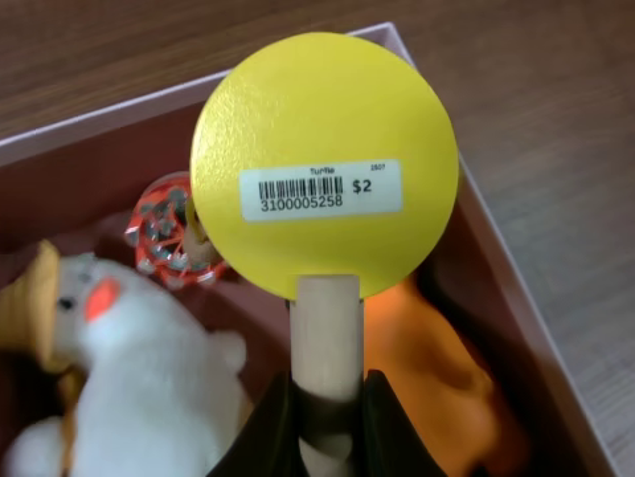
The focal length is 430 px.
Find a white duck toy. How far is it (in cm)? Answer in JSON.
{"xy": [151, 423], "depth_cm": 15.0}
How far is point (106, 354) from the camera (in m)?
0.170
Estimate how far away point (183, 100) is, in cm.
15.5
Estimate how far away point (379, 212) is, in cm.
8.7
